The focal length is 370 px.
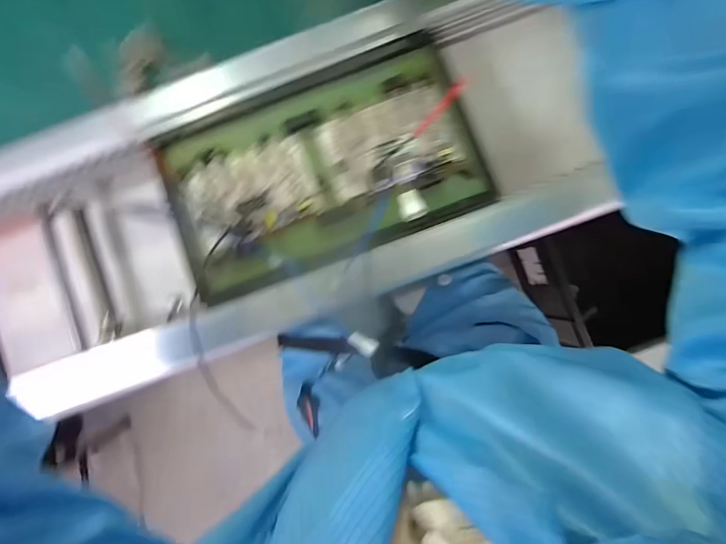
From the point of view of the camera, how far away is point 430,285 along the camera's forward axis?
1.873 feet

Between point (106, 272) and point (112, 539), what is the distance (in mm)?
371

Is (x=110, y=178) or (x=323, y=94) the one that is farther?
(x=110, y=178)

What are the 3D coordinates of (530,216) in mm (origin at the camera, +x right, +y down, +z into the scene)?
(220, -73, 489)

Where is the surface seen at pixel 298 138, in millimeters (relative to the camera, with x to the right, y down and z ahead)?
(-71, -147, 408)

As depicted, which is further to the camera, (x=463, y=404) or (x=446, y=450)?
(x=463, y=404)

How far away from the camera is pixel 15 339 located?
510mm

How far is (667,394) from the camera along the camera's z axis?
0.20 m

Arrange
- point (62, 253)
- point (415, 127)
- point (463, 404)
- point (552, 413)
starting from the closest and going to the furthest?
point (552, 413)
point (463, 404)
point (415, 127)
point (62, 253)

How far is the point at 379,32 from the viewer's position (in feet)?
1.33

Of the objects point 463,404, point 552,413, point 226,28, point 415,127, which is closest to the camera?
point 552,413

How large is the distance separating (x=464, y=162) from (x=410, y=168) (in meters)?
0.06

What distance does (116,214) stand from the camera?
52.4 centimetres

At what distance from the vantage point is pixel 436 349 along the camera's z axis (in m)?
0.47

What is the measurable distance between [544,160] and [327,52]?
0.29m

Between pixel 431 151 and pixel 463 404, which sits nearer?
pixel 463 404

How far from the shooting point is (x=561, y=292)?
86.8 cm

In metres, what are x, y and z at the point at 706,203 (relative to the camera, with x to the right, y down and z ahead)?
(0.205, -0.041, 0.222)

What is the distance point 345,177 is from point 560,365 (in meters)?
0.27

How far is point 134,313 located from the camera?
1.685ft

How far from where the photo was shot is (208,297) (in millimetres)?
399

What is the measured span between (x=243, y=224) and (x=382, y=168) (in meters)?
0.16

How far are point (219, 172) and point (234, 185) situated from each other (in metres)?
0.02
